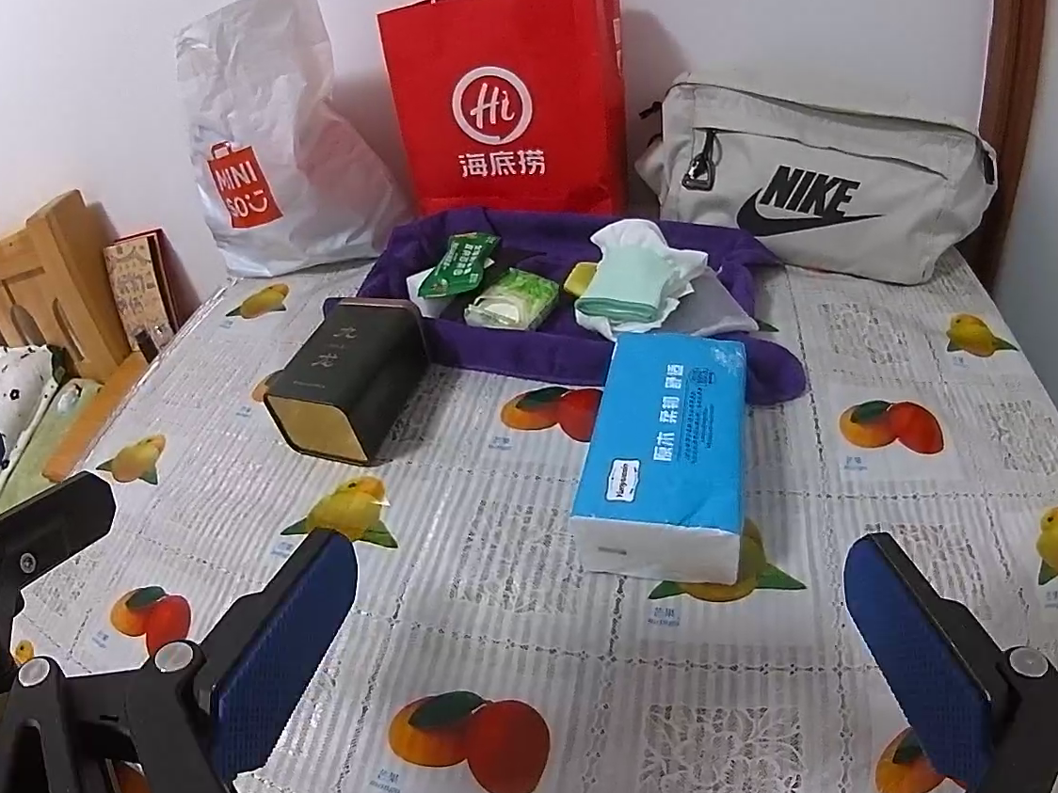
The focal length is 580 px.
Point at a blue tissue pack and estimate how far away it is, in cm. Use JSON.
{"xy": [665, 445], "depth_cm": 31.3}
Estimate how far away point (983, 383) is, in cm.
41.6
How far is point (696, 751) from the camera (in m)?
0.233
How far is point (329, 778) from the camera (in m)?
0.219
